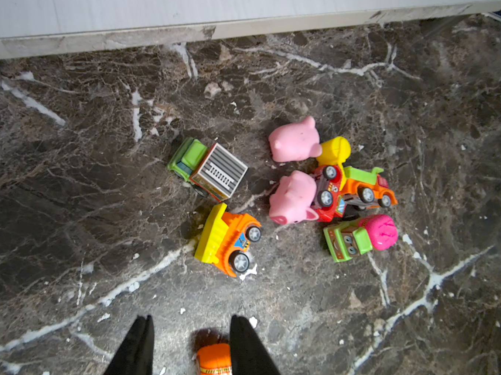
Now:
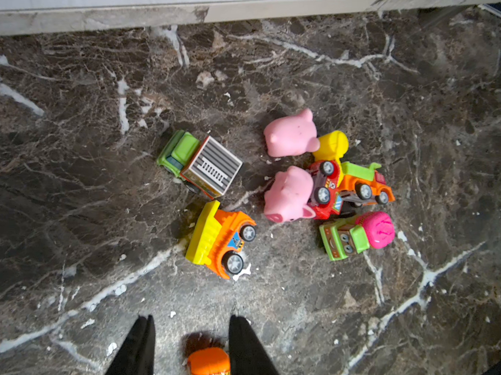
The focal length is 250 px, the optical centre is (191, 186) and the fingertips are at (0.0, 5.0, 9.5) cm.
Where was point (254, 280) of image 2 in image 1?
[260, 279]
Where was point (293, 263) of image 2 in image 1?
[298, 264]
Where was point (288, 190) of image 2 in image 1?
[292, 193]
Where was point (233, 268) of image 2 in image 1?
[240, 267]
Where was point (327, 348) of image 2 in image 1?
[332, 348]
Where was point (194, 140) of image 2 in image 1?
[202, 146]
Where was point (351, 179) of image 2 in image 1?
[354, 183]
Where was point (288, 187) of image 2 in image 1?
[291, 191]
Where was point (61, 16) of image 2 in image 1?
[85, 38]
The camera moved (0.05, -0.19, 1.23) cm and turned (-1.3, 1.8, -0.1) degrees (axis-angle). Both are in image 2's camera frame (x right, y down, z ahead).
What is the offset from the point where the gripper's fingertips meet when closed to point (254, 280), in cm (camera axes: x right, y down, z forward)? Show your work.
In image 1: (260, 279)
Lens distortion: small
With the camera's turn undone = (260, 279) rotated by (1.3, -1.8, 0.1) degrees = (251, 272)
Parallax in y = 272 - 280 = -8 px, too small to triangulate
Depth by eye ≈ 20.2 cm
Right of the camera ≈ 5.0 cm
Down from the camera ≈ 7.1 cm
From the fingertips = (right, down, depth) - fingertips = (5.0, 7.1, 20.2) - (0.0, 5.0, 9.5) = (5.0, 2.1, 10.7) cm
Would the fingertips close on that exact spot? no
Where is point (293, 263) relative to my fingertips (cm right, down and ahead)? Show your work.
In image 1: (298, 264)
Lens distortion: small
With the camera's turn undone = (298, 264) rotated by (1.3, -1.8, 0.1) degrees = (288, 257)
Parallax in y = 257 - 263 = -6 px, too small to triangulate
Depth by eye ≈ 21.4 cm
Right of the camera ≈ 8.7 cm
Down from the camera ≈ 6.2 cm
From the fingertips = (right, down, depth) - fingertips = (8.7, 6.2, 21.4) - (0.0, 5.0, 9.5) = (8.7, 1.2, 11.9) cm
Would the fingertips close on that exact spot? no
